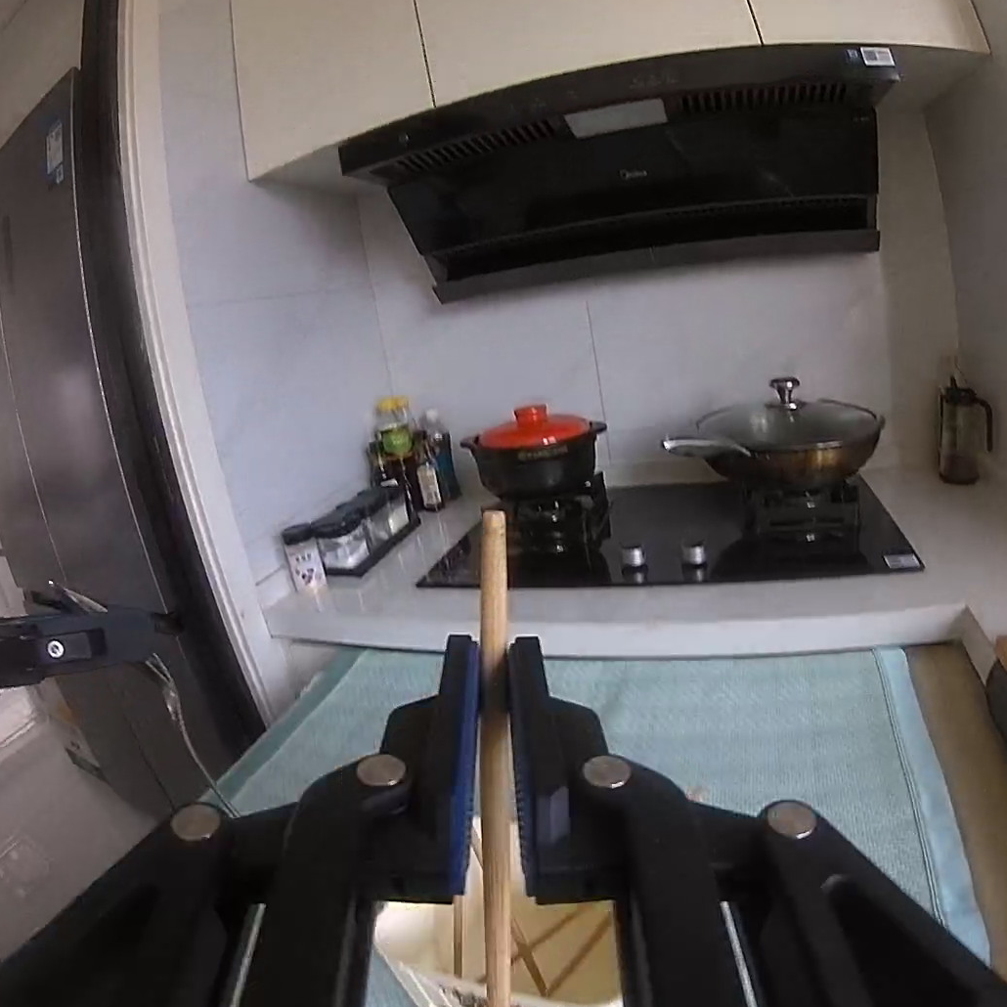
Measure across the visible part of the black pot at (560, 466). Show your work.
Actual size ≈ 19.8 cm
Edge pixels: (478, 471), (594, 456)
Apparent size = √((594 - 478)² + (471 - 456)²) = 117 px
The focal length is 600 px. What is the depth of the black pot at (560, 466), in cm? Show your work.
Depth = focal length · actual size / apparent size = 600 · 19.8 / 117 = 101.5 cm
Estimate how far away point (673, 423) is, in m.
1.202
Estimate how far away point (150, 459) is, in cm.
84.6
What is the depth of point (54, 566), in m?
1.134
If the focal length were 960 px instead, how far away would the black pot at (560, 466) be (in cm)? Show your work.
Depth = focal length · actual size / apparent size = 960 · 19.8 / 117 = 162.5 cm
